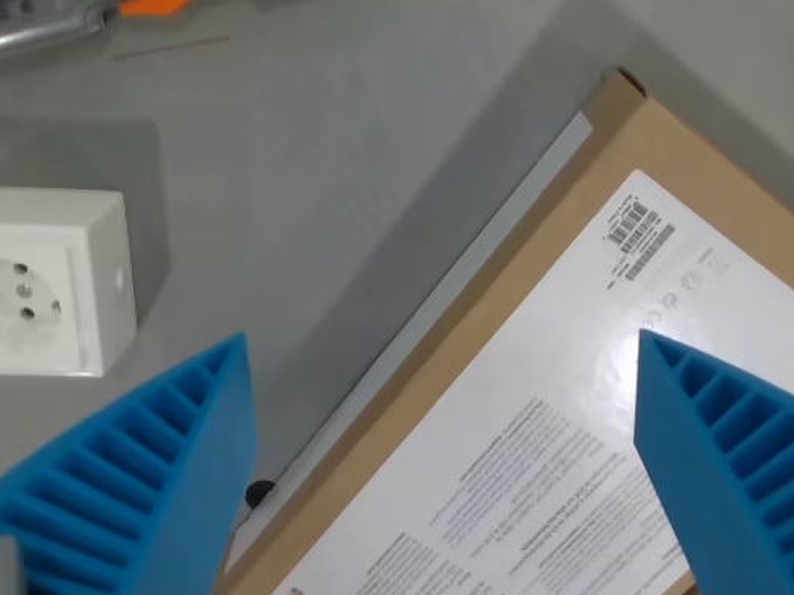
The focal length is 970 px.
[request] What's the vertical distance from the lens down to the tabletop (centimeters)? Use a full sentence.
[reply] The camera is 38.5 centimeters above the tabletop.
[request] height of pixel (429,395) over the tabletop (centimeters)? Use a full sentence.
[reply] Measured up from the tabletop, pixel (429,395) is at 5.8 centimeters.
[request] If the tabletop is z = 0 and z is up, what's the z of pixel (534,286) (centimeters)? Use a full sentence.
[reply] Measured up from the tabletop, pixel (534,286) is at 6.0 centimeters.
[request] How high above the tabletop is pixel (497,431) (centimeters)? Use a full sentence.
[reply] Pixel (497,431) is 6.0 centimeters above the tabletop.
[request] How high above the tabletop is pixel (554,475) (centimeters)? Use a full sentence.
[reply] Pixel (554,475) is 5.9 centimeters above the tabletop.
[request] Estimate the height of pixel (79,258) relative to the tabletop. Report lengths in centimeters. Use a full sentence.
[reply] Measured up from the tabletop, pixel (79,258) is at 4.8 centimeters.
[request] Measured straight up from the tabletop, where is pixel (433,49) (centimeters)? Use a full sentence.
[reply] Measured up from the tabletop, pixel (433,49) is at 0.0 centimeters.
